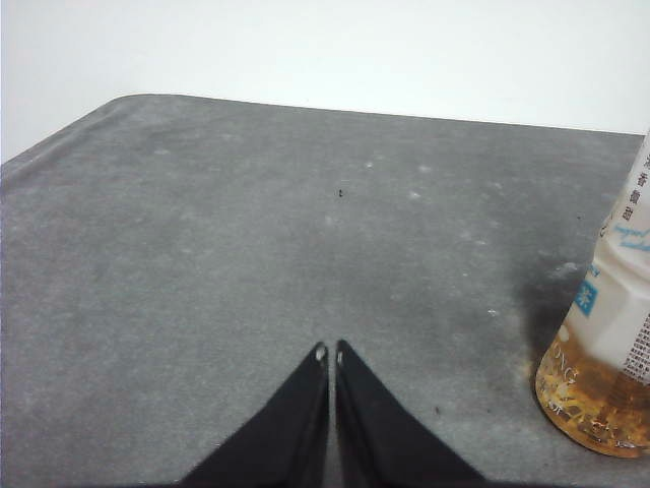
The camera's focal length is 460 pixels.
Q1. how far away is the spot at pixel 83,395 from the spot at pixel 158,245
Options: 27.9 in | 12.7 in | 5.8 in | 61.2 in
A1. 5.8 in

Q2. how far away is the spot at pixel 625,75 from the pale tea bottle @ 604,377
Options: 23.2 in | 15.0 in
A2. 23.2 in

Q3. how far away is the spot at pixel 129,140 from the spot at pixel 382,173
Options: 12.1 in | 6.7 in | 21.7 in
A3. 12.1 in

